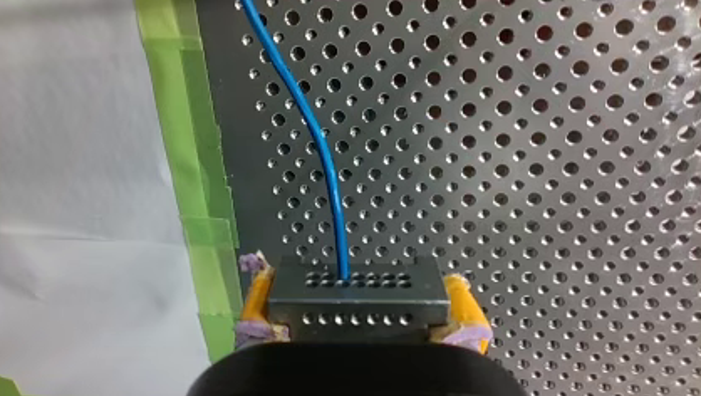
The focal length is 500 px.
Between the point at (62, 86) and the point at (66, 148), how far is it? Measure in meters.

0.048

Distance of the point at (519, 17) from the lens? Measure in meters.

0.277

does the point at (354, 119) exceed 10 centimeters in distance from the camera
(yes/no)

yes

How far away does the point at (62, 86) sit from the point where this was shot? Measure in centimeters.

35.4

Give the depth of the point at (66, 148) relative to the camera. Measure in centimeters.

37.7

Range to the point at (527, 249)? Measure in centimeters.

34.1

